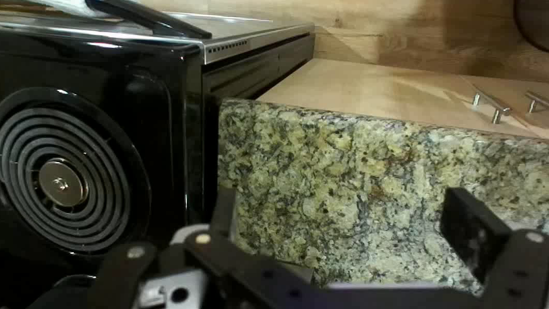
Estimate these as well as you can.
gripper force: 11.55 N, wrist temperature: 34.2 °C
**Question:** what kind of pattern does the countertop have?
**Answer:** speckled, granite-like

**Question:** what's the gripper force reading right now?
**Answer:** the gripper force is 11.55 N.

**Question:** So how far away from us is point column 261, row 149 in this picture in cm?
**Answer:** Around 44.7 cm

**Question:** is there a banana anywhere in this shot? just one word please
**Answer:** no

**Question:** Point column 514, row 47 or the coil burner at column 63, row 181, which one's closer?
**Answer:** The coil burner at column 63, row 181

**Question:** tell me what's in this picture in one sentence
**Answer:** a sideways view of a kitchen with a black electric stove next to a stone countertop and light wood cabinets, with dark gripper parts along the bottom edge.

